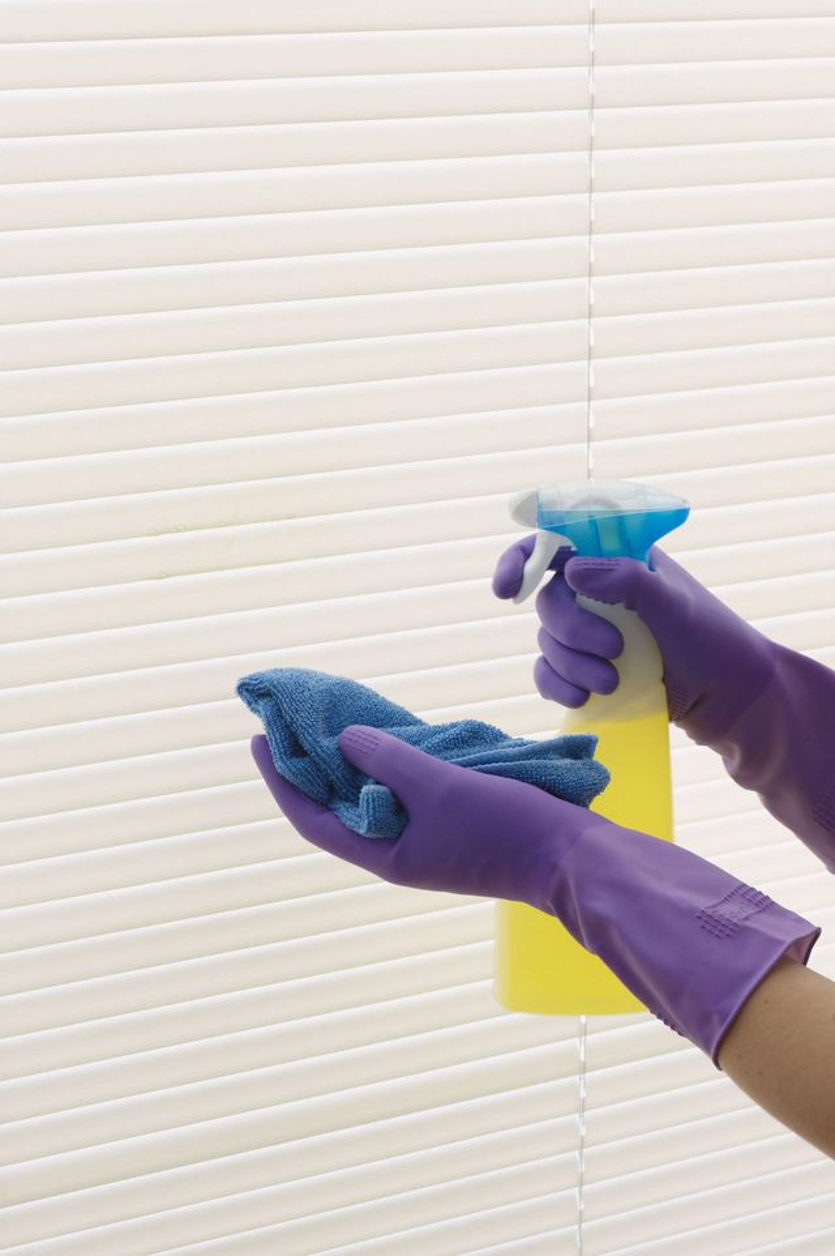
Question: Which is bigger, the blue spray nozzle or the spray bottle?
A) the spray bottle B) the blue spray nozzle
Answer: A)

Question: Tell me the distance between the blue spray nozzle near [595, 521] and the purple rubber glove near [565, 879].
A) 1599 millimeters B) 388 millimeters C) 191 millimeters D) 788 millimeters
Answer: C)

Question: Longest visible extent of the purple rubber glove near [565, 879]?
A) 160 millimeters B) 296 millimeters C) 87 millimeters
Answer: B)

